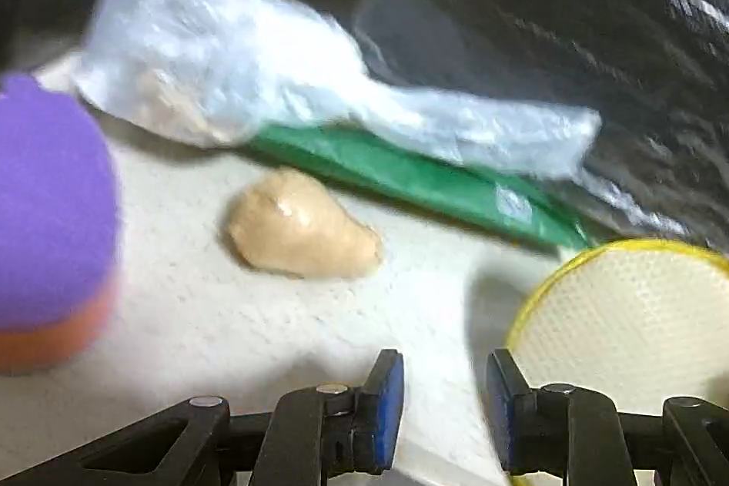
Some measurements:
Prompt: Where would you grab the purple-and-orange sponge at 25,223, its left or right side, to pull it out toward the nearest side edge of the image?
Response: left

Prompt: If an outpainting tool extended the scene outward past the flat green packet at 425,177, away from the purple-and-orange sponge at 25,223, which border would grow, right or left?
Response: right

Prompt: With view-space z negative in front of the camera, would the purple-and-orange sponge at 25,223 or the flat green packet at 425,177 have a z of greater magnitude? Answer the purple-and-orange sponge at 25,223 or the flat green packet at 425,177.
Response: the flat green packet

